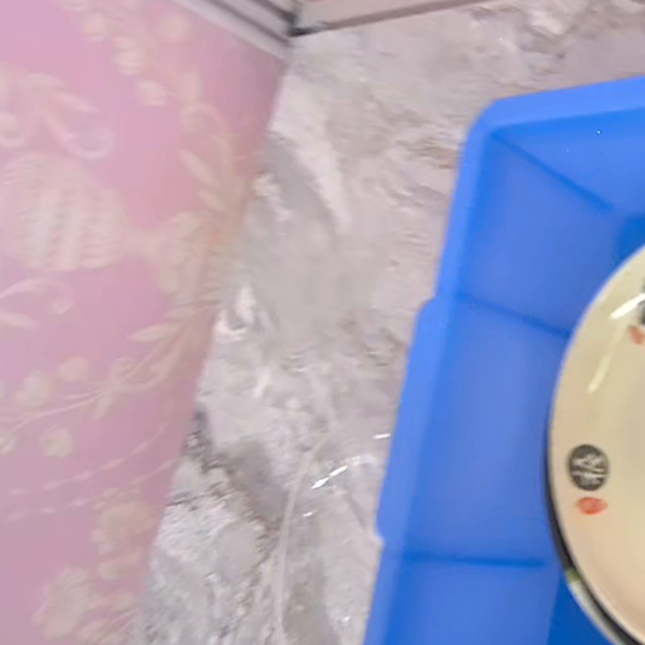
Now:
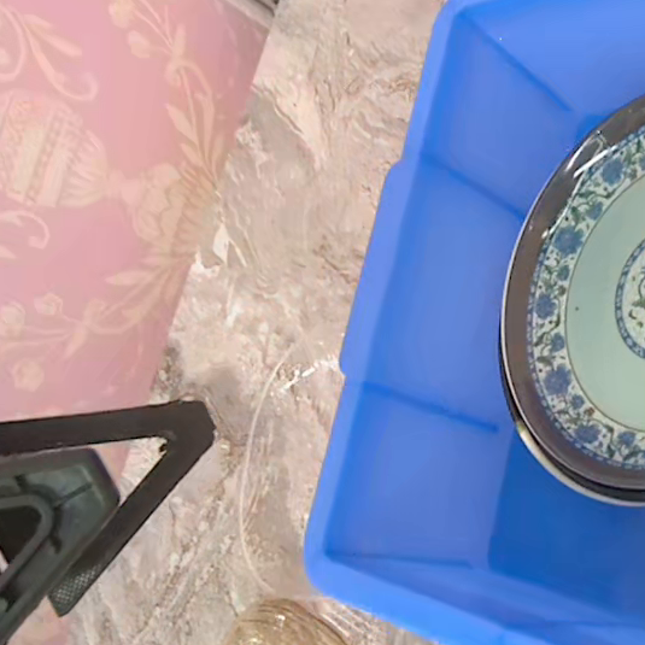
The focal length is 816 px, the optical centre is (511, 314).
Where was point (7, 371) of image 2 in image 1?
[36, 441]
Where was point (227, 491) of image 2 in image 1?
[263, 576]
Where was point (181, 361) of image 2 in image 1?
[210, 428]
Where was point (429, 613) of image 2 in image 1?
out of view
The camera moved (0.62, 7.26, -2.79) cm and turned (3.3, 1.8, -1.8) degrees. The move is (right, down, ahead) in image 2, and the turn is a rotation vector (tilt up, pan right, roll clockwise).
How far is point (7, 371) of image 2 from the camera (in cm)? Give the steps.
Same point in image 1: (36, 441)
Lens distortion: small, but non-square pixels can throw off triangulation
Estimated depth ≈ 63.4 cm
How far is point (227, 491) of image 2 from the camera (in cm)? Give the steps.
Same point in image 1: (263, 576)
Lens distortion: small, but non-square pixels can throw off triangulation
Estimated depth ≈ 53.5 cm
